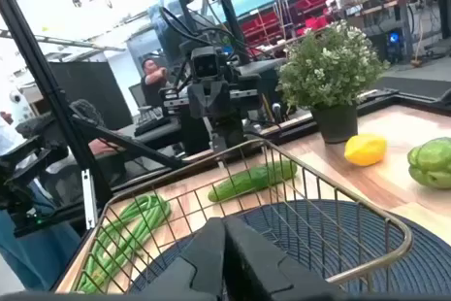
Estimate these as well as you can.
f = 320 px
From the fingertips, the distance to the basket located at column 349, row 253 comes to 0.292 m.
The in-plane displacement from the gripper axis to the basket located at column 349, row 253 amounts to 0.160 m right and 0.144 m down.
